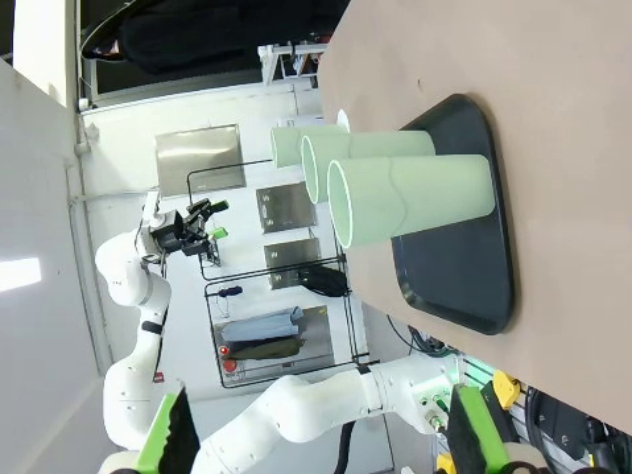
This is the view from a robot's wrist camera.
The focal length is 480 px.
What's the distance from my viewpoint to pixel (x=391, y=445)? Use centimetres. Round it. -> 443 centimetres from the camera.
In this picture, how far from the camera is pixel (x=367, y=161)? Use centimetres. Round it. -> It's about 44 centimetres away.
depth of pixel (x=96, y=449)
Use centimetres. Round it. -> Pixel (x=96, y=449) sits about 336 centimetres away.
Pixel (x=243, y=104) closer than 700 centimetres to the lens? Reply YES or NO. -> YES
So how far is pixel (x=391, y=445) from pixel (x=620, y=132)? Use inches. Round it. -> The distance is about 185 inches.
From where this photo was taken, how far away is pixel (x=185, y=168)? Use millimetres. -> I'd say 4268 millimetres.
